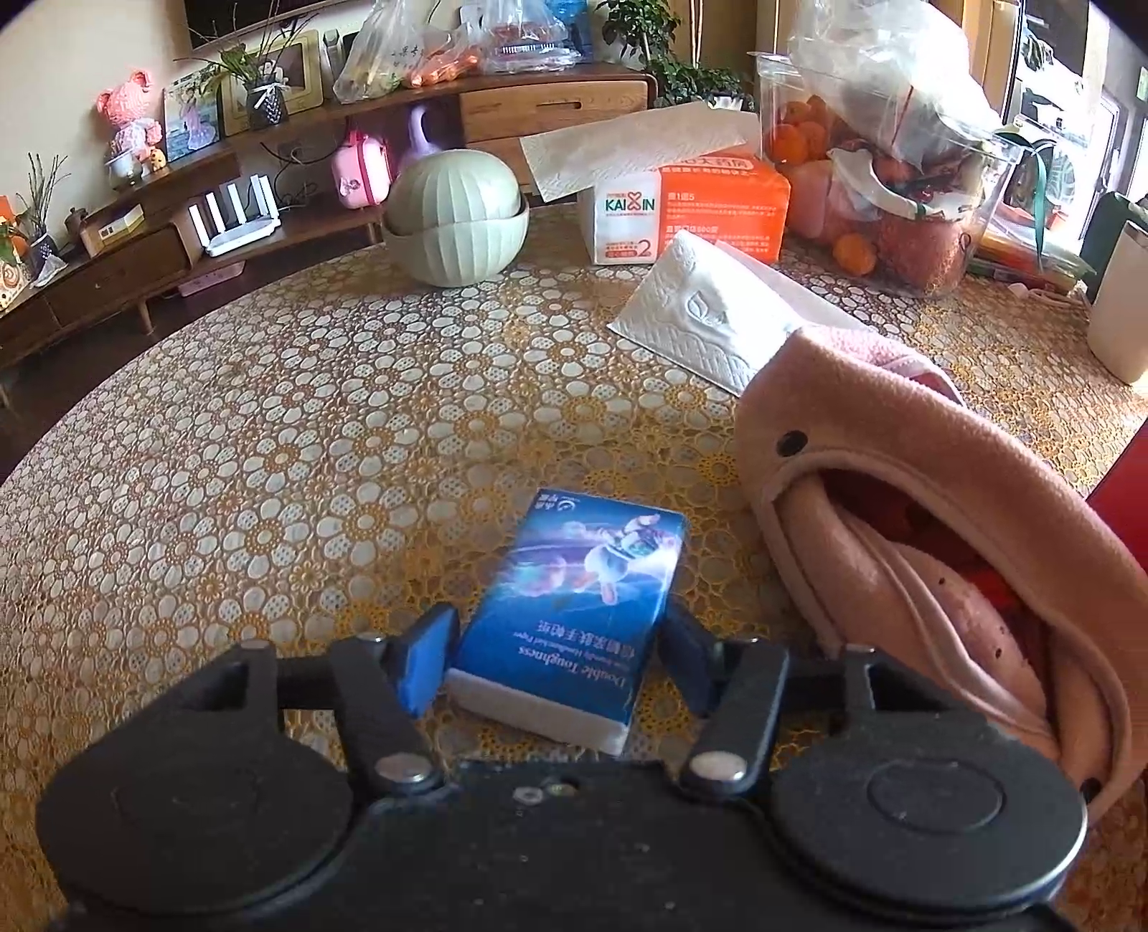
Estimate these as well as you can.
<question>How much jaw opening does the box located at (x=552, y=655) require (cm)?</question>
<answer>Somewhere near 4.6 centimeters.</answer>
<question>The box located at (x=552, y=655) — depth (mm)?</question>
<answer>It's roughly 130 millimeters from the lens.</answer>
